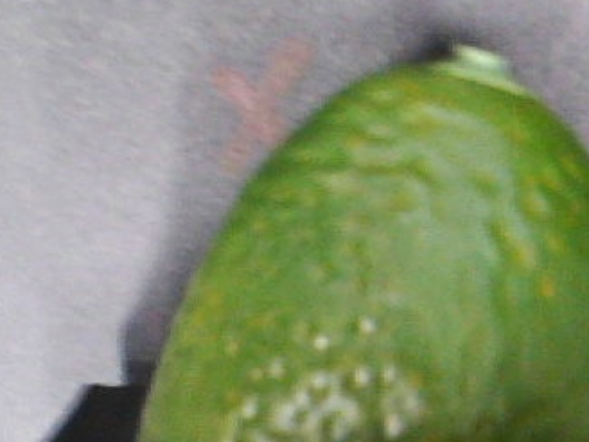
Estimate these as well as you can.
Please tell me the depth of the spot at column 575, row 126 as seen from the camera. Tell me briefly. Approximately 10.2 cm.
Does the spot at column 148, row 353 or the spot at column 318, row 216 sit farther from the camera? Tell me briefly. I think the spot at column 148, row 353.
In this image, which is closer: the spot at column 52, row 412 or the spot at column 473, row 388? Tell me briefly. The spot at column 473, row 388 sits closer.
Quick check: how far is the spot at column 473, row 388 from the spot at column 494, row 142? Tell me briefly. It's about 2.3 cm.
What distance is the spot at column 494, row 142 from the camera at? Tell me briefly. Maybe 8.0 cm.
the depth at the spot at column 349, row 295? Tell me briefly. 7.6 cm, roughly.
